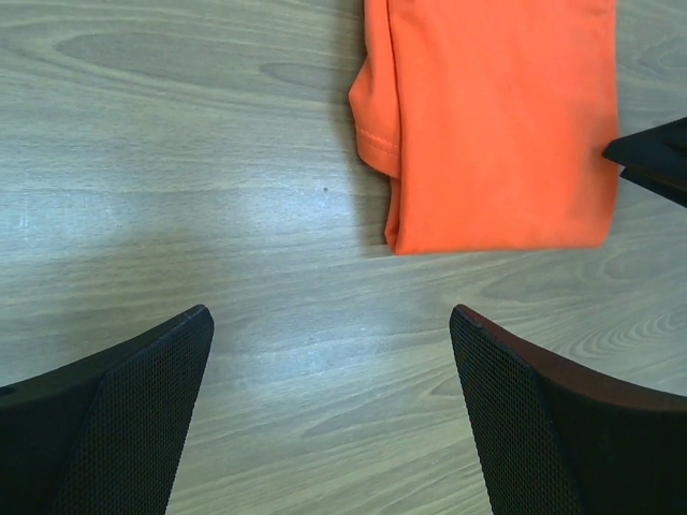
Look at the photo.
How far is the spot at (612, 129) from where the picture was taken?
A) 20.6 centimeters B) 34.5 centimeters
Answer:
B) 34.5 centimeters
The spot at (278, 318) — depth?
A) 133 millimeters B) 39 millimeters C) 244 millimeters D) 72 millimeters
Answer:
C) 244 millimeters
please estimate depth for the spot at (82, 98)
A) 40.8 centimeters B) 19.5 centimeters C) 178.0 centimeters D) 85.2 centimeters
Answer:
B) 19.5 centimeters
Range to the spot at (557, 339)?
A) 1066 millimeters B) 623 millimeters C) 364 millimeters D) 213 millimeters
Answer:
C) 364 millimeters
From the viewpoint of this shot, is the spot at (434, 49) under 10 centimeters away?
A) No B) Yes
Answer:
A) No
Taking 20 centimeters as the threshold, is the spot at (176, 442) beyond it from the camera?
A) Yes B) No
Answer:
B) No
